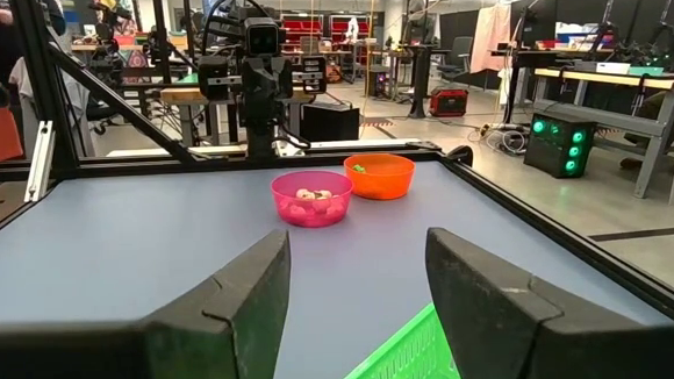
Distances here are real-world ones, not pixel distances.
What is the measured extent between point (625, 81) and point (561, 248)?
2.96 m

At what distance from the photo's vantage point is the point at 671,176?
3.22 m

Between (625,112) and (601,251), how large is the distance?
3.49m

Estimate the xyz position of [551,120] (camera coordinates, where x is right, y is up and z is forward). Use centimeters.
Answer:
(179.7, 58.2, 325.8)

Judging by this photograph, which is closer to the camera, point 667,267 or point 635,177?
point 667,267

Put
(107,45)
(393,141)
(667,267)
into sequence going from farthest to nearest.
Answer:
1. (107,45)
2. (667,267)
3. (393,141)

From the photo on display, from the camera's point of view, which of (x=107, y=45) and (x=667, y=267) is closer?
(x=667, y=267)

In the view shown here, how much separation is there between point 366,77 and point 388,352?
15.907 ft

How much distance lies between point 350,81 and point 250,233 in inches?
189.28

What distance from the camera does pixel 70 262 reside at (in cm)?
40.1

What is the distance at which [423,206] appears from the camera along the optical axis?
574 millimetres

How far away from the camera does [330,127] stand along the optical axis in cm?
250.9

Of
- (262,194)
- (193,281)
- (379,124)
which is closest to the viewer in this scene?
(193,281)

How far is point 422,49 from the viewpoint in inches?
177.20

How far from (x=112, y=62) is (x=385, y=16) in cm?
327.7

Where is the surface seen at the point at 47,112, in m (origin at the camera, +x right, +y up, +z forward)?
(-0.503, 0.134, 0.632)

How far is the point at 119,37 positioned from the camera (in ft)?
9.57

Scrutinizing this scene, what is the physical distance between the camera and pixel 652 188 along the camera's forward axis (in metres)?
3.05

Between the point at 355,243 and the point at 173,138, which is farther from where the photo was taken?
the point at 173,138

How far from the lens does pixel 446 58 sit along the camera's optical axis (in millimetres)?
4700

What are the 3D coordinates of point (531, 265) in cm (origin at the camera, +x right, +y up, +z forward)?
(21.5, -8.4, 42.8)

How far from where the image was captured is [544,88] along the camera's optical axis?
3.57 meters

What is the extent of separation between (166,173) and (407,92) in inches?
179.15
